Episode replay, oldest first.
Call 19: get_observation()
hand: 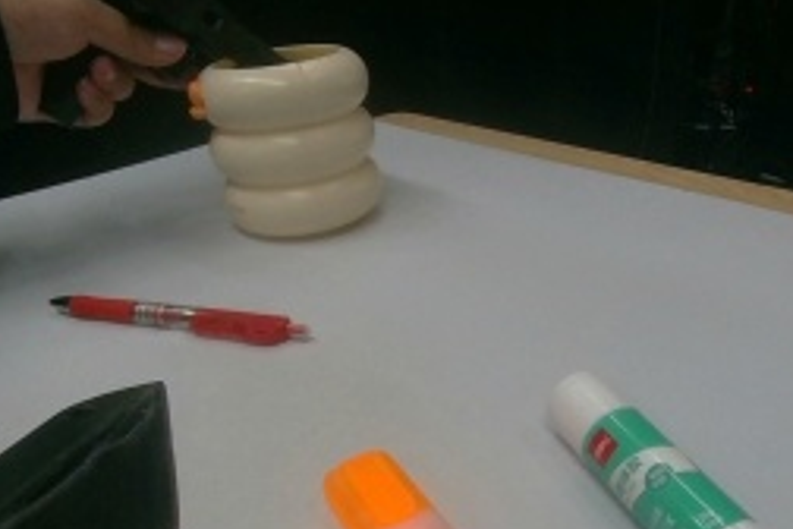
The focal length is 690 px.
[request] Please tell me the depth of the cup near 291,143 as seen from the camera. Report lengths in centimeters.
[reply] 39.4 cm
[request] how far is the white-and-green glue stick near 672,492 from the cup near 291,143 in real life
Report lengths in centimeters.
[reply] 29.7 cm
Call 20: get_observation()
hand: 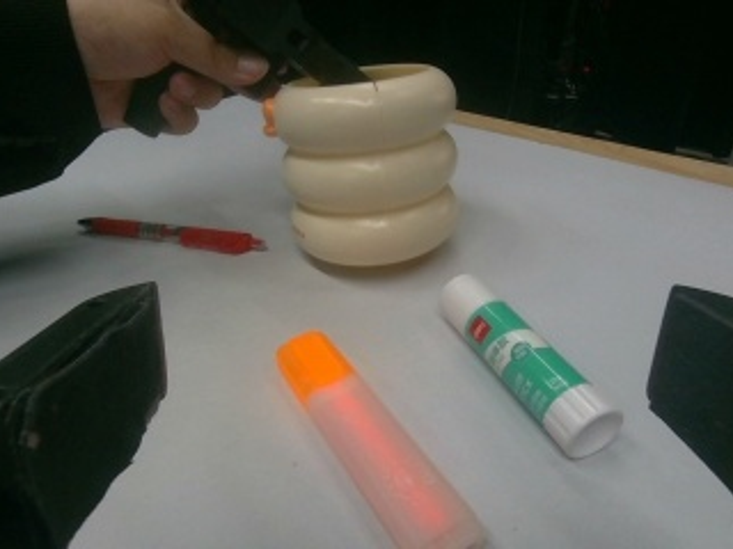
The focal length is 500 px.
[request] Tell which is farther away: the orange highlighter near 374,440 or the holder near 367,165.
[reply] The holder
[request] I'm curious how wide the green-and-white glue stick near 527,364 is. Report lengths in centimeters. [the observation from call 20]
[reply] 2.5 cm
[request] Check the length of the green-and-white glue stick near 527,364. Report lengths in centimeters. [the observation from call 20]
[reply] 9.8 cm
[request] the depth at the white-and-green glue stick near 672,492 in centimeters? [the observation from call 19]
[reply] 20.1 cm
